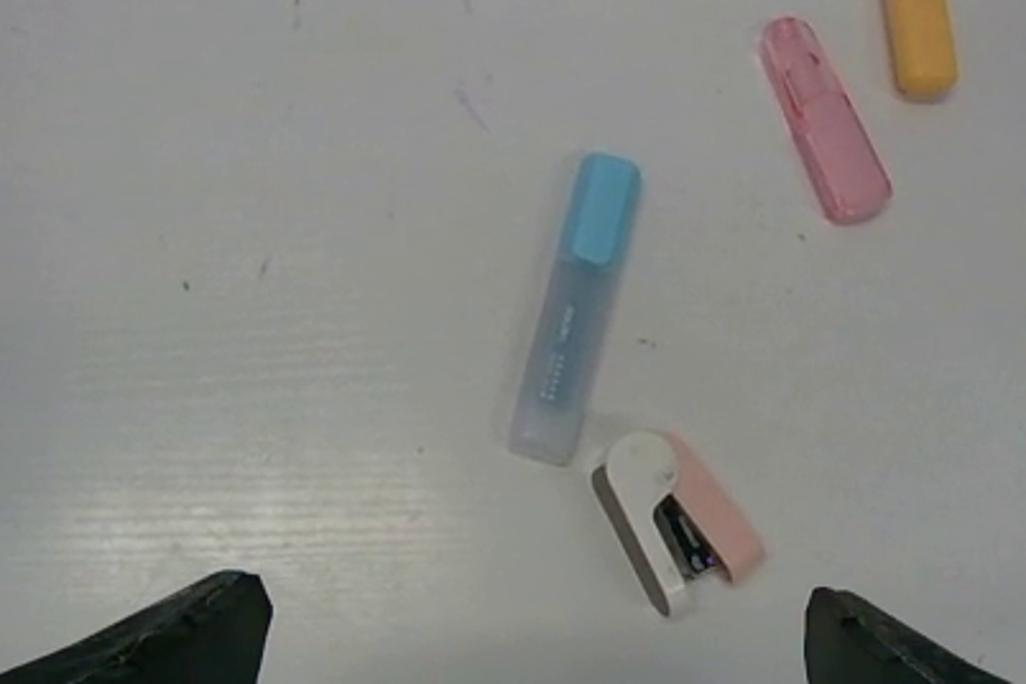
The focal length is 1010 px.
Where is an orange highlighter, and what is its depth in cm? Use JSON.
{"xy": [930, 54], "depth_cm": 39.3}
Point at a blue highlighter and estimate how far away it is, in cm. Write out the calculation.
Pixel: (560, 368)
Edge pixels: (538, 458), (614, 156)
Size in pixels = √((614 − 538)² + (458 − 156)²) = 311 px
Actual size ≈ 11.5 cm
Distance = focal length × actual size ÷ size in pixels = 1010 × 11.5 ÷ 311 = 37.3 cm
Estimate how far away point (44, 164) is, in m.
0.352
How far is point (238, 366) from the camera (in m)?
0.354
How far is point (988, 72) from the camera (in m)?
0.414
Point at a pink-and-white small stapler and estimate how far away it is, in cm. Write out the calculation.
Pixel: (680, 527)
Edge pixels: (633, 434), (704, 569)
Size in pixels = √((704 − 633)² + (569 − 434)²) = 153 px
Actual size ≈ 5.3 cm
Distance = focal length × actual size ÷ size in pixels = 1010 × 5.3 ÷ 153 = 35.0 cm
